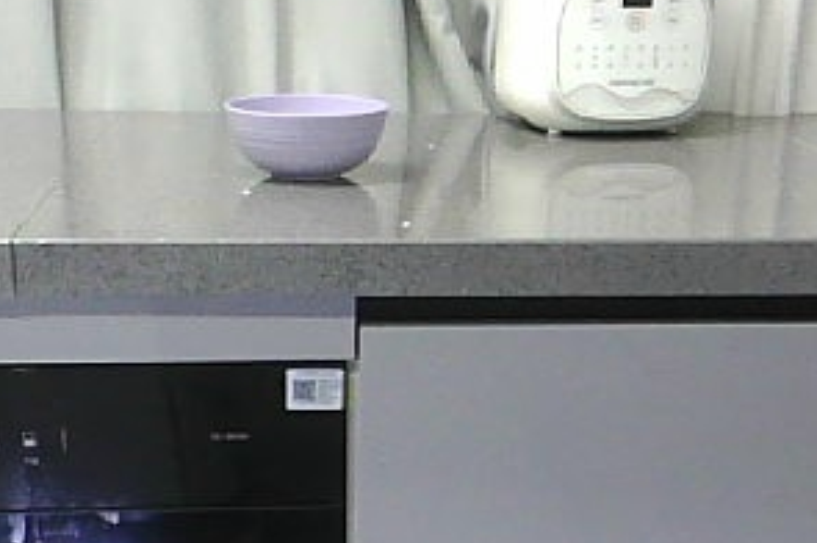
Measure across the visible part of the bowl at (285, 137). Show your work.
Real size ≈ 11.5 cm
Edges: (234, 137), (378, 137)
Size in the image = 378 - 234 = 144 px
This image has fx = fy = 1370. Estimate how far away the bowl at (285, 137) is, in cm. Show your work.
Depth = focal length · real size / size in the image = 1370 · 11.5 / 144 = 109.4 cm
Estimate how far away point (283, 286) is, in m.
0.923
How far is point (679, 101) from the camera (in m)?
1.337
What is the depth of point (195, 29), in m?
1.479
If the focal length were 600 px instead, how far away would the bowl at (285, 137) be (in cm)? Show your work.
Depth = focal length · real size / size in the image = 600 · 11.5 / 144 = 47.9 cm
